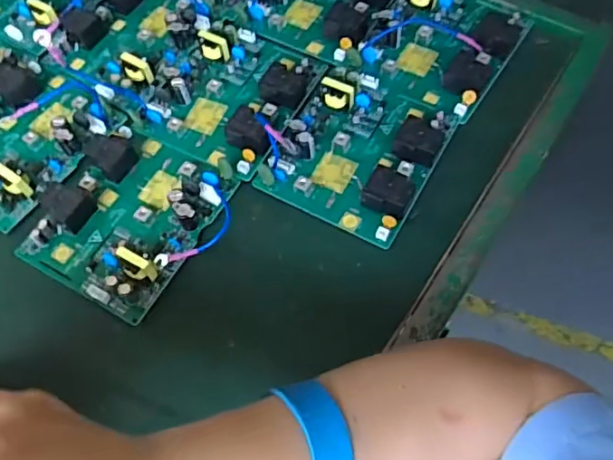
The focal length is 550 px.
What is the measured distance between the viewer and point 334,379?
24.0 cm

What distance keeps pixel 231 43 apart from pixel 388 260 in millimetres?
235

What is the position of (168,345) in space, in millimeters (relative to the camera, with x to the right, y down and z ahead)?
(-91, 77, 363)

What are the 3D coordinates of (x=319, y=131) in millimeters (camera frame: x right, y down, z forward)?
(10, -77, 431)

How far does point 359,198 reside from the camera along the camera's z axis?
0.401 meters

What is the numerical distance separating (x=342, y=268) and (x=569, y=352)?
3.614 feet

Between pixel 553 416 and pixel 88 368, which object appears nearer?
pixel 553 416

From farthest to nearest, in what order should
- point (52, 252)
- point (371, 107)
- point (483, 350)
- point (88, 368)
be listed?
point (371, 107) → point (52, 252) → point (88, 368) → point (483, 350)

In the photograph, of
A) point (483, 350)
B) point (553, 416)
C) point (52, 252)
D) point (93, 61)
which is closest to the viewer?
point (553, 416)

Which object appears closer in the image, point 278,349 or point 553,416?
point 553,416

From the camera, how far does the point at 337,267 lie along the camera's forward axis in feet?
1.255

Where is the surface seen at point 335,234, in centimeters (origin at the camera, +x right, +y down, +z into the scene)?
(2.1, 0.3, 39.2)

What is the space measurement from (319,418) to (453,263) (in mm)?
187

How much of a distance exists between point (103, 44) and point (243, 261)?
25.4 centimetres

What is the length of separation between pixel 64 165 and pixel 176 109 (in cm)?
9.9

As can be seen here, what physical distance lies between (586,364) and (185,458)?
4.265ft

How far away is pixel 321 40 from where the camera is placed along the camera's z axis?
1.549 feet

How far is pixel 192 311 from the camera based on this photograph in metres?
0.375

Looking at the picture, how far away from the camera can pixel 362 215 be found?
1.296 ft

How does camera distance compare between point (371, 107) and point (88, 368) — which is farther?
point (371, 107)

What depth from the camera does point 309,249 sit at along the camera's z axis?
39.2 cm

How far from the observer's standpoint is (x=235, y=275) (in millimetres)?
387

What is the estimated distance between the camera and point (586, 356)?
1274 millimetres
